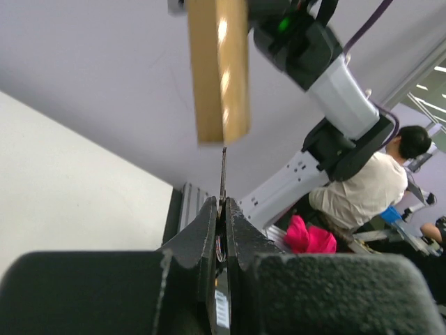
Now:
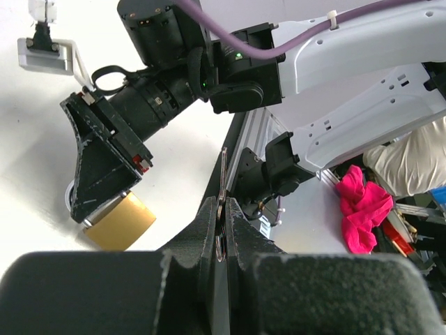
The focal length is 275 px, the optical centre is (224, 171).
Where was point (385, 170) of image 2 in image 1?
[332, 209]
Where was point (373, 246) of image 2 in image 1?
hidden
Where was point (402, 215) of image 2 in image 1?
[365, 243]
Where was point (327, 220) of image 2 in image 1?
hidden
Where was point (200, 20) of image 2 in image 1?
moved
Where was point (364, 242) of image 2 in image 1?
hidden
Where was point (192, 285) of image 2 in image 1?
on the gripper
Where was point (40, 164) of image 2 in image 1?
out of view
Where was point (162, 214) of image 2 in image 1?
hidden
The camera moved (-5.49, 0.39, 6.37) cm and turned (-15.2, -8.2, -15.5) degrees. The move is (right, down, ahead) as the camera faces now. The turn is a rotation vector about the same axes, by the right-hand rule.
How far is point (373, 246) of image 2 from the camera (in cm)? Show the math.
Match in image 1: hidden, so can't triangulate
Depth ≈ 80.0 cm
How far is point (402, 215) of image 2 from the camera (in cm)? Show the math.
Match in image 1: (365, 243)
Lens distortion: small
Corrected for the turn = (365, 243) rotated by (15.2, 8.2, 15.5) degrees = (393, 213)
Parallax in x = 393 − 402 = -9 px, too small to triangulate
Depth ≈ 272.9 cm
